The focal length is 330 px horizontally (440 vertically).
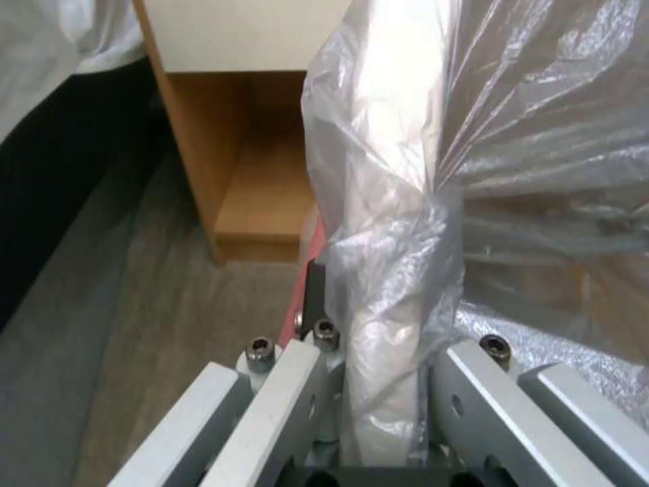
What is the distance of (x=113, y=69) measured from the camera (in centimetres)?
41.9

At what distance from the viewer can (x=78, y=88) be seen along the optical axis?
0.377m

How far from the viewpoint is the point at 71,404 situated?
0.440 meters

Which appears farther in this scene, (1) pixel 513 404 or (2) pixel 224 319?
(2) pixel 224 319

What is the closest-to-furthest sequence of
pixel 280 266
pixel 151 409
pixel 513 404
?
pixel 513 404 → pixel 151 409 → pixel 280 266

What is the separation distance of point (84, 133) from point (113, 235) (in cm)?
23.6

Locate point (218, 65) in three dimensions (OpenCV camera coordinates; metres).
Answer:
(-0.126, -0.160, 0.394)

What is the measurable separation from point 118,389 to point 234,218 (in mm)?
266

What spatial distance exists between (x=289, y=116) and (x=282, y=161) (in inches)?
4.87

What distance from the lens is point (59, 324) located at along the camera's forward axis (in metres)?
0.424

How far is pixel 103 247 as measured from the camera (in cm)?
55.8

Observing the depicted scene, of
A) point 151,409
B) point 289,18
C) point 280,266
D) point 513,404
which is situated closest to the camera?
point 513,404

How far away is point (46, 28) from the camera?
0.835 ft

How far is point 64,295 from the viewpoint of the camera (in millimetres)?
440

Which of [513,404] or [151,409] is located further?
[151,409]

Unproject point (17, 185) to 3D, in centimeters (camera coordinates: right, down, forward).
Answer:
(-29.7, -4.3, 31.7)

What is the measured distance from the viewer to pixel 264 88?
756mm

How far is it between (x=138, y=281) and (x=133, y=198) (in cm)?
15.0

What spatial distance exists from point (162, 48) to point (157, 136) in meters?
0.459

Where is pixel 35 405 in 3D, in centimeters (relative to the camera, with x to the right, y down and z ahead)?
(-33.4, 14.0, 37.8)

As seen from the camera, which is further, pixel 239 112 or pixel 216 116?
pixel 239 112

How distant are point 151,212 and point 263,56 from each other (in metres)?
0.440

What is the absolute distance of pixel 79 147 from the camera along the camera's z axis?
1.286ft
